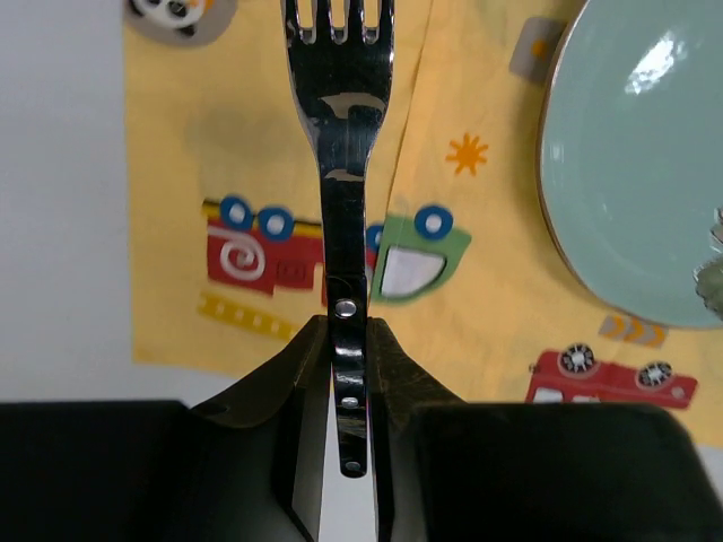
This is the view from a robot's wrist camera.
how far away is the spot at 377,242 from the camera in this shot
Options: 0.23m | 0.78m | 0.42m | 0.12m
0.23m
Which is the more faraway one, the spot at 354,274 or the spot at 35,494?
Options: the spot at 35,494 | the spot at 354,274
the spot at 354,274
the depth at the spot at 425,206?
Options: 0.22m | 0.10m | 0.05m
0.22m
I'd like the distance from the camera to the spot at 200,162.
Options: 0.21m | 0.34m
0.21m
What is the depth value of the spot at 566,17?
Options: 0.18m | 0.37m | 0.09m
0.18m
